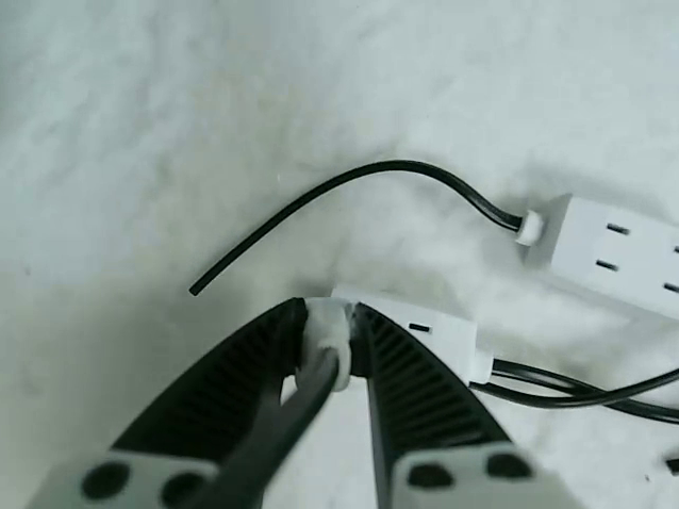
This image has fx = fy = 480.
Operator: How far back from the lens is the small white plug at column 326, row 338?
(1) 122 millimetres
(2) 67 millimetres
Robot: 1
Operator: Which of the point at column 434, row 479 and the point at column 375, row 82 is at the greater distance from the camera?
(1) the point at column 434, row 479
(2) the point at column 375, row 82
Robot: 2
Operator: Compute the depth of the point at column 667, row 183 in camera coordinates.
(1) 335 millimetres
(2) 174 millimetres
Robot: 2
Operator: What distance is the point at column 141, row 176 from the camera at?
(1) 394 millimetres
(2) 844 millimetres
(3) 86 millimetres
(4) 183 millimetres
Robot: 4
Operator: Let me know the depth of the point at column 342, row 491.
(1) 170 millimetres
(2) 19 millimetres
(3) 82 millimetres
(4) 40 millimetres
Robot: 1
